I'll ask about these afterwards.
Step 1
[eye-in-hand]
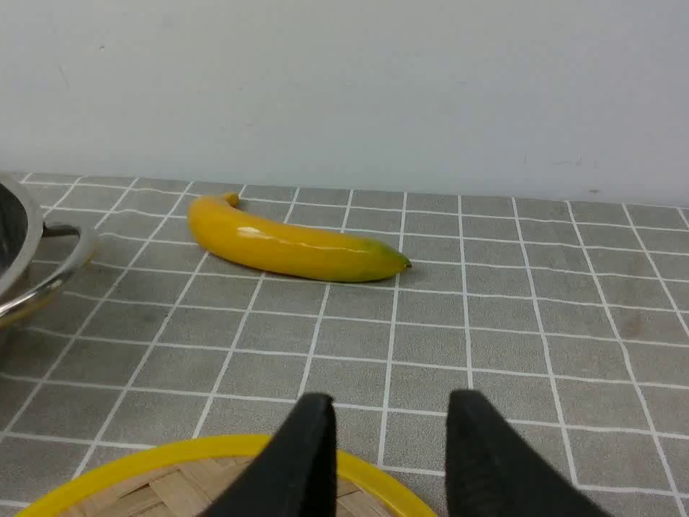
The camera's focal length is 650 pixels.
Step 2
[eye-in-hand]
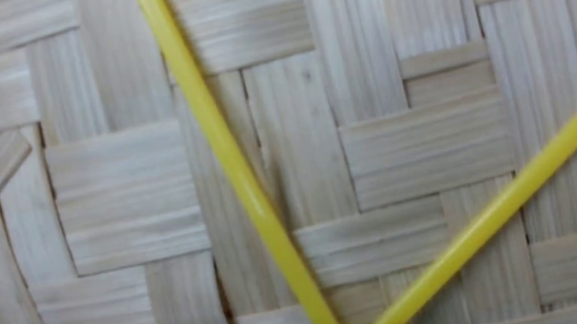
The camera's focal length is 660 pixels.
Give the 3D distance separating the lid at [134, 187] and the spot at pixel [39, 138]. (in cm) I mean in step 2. Approximately 2.1 cm
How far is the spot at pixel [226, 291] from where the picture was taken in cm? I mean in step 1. Approximately 44.3 cm
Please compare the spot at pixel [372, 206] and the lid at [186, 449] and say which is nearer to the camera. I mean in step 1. The lid at [186, 449]
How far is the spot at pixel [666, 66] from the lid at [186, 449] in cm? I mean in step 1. Approximately 44.0 cm
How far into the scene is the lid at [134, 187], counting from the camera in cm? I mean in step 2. Approximately 13.0 cm
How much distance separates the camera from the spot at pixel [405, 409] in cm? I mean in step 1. Approximately 34.6 cm
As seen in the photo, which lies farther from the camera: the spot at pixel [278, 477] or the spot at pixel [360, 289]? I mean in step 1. The spot at pixel [360, 289]
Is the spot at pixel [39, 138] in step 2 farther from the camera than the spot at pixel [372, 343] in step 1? Nope
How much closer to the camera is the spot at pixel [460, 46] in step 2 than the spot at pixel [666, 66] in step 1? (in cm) 37.6 cm
